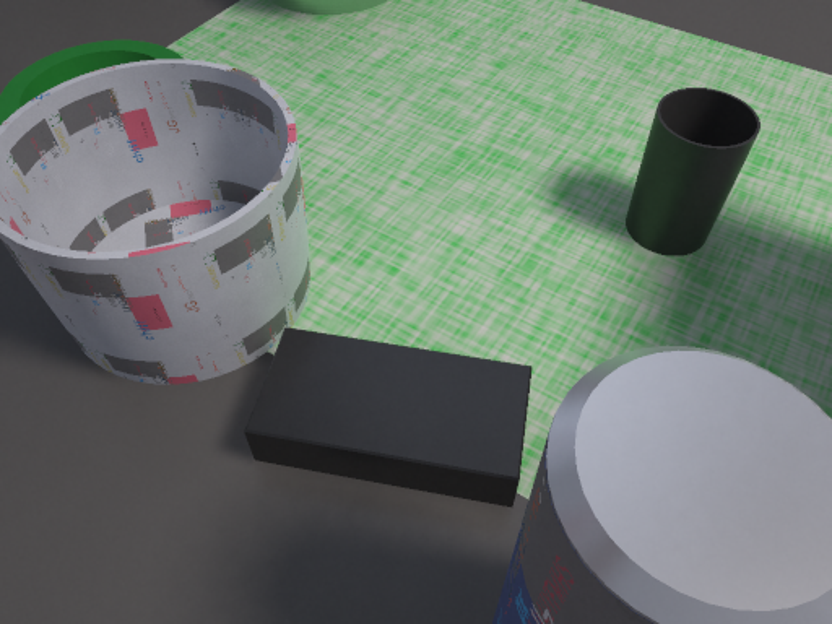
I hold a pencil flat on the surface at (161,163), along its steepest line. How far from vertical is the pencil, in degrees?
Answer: 3 degrees
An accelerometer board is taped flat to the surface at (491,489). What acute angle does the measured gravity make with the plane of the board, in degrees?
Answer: 0 degrees
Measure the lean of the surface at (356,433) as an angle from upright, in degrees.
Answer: 90 degrees
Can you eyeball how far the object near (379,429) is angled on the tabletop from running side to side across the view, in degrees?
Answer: 11 degrees
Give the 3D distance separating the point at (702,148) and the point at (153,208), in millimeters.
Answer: 243 mm
